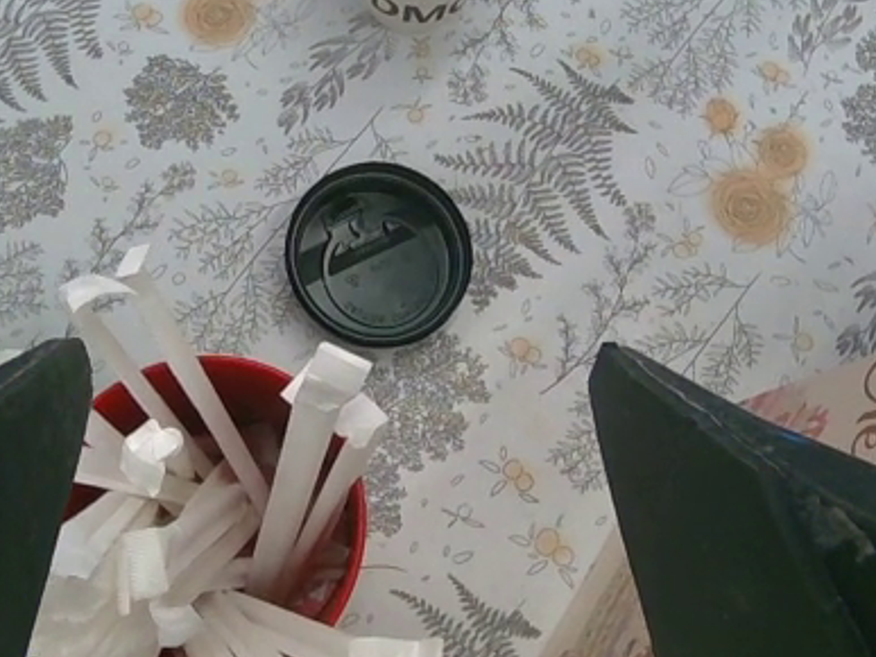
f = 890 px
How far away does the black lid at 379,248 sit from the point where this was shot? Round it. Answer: 45cm.
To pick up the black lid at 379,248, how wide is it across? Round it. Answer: 9cm.
